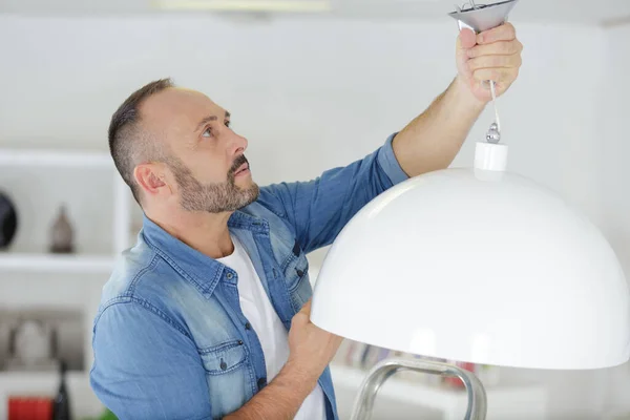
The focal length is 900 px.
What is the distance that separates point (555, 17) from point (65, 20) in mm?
1916

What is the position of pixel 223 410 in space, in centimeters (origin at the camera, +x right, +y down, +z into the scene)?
(-15, 32, 143)

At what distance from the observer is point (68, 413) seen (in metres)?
3.55

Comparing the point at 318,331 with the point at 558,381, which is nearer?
the point at 318,331

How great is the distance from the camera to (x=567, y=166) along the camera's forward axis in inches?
143

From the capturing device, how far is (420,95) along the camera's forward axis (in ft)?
11.7

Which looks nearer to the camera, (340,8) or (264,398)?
(264,398)

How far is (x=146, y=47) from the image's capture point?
3.58m

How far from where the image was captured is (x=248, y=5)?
321 centimetres

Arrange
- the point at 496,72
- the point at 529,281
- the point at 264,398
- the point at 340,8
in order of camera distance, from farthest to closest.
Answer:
the point at 340,8
the point at 264,398
the point at 496,72
the point at 529,281

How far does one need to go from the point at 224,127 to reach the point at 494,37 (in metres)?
0.61

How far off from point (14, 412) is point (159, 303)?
2399 millimetres

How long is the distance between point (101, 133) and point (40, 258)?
0.59m

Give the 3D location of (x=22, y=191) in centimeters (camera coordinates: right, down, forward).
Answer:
(-117, -7, 361)

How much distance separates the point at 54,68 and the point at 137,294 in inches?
97.6

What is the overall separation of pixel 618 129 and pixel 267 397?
2.52 meters

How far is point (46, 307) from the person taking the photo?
11.9 ft

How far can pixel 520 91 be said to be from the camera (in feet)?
11.7

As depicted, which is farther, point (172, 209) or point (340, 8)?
point (340, 8)

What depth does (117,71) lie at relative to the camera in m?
3.57

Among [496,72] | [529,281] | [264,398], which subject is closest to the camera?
[529,281]

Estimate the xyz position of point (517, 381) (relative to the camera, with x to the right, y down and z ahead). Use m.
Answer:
(0.77, 0.65, 3.43)

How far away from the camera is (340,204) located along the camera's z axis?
1.66 m
